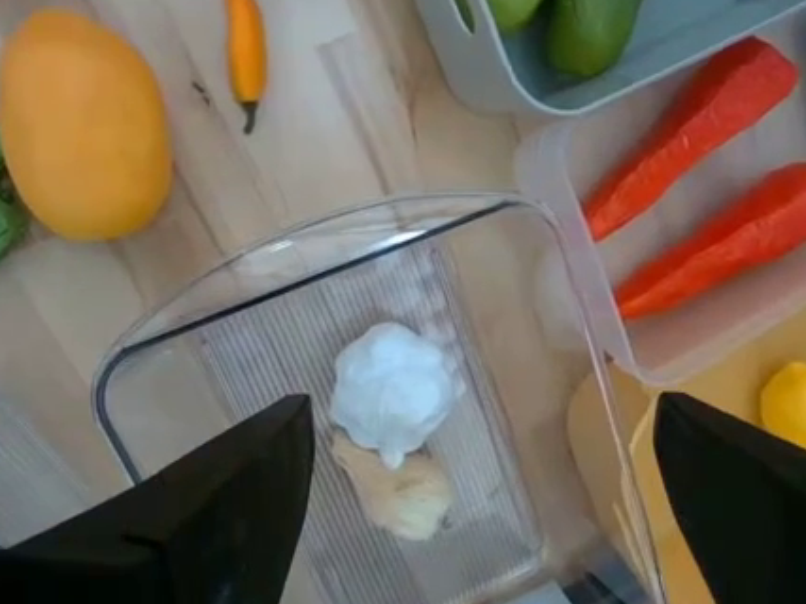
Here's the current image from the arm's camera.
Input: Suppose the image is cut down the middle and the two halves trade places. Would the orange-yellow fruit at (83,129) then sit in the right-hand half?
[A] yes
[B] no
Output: [A]
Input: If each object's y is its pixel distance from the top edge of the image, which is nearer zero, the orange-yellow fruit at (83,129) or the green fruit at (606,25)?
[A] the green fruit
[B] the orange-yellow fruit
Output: [A]
